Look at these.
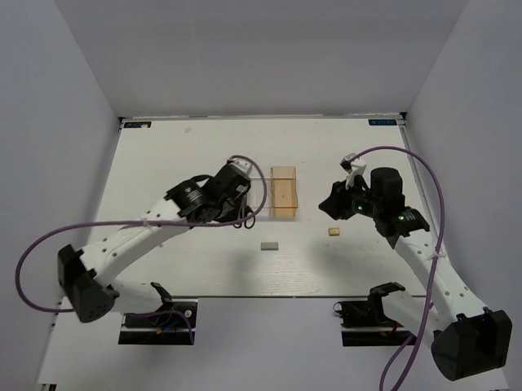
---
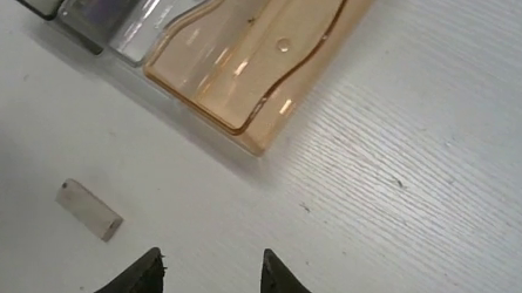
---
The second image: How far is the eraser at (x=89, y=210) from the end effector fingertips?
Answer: About 8.5 inches.
